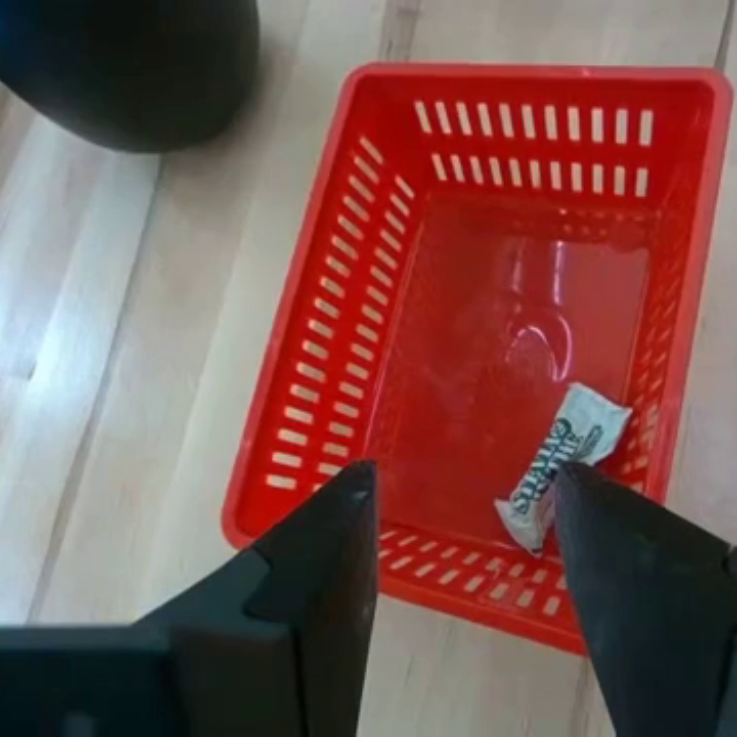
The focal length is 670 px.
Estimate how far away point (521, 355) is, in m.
0.23
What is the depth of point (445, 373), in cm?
23.3
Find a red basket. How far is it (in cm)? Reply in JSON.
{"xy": [496, 279], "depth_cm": 23.6}
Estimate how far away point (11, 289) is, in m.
0.31
